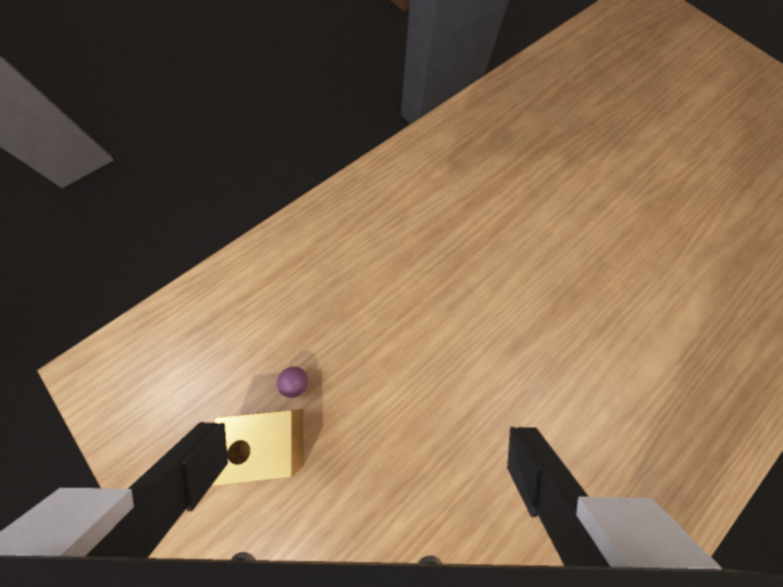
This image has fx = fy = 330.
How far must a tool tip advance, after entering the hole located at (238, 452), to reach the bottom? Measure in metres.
0.03

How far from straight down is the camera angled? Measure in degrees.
18

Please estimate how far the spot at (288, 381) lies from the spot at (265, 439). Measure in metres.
0.07

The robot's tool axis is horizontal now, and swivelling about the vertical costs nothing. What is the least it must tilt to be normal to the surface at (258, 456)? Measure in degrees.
90

